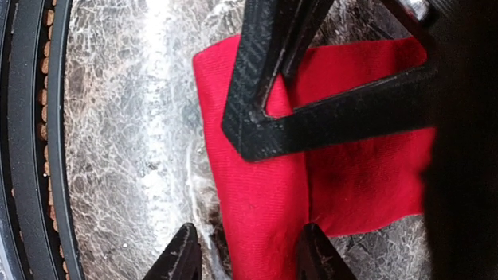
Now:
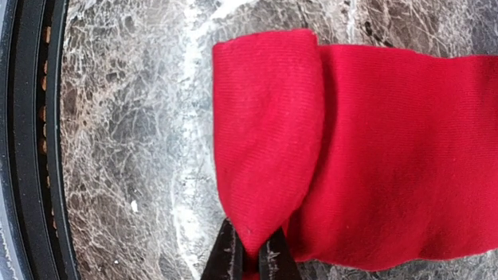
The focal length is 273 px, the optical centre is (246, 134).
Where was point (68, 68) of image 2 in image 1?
[74, 47]
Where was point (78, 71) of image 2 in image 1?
[86, 49]
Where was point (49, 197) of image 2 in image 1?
[46, 187]
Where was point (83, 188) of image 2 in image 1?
[89, 169]
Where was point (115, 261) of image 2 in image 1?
[124, 244]
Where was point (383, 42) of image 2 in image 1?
[369, 24]
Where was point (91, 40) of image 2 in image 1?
[101, 19]
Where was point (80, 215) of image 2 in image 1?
[84, 199]
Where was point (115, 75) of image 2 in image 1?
[127, 51]
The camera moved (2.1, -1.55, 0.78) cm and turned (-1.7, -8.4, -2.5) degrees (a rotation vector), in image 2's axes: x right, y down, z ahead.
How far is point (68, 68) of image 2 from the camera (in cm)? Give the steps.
Match in image 1: (74, 47)
Lens distortion: too large to triangulate
Depth by eye ≈ 10.4 cm
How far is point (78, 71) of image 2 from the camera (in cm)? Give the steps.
Match in image 1: (86, 49)
Lens distortion: too large to triangulate
Depth by eye ≈ 10.3 cm
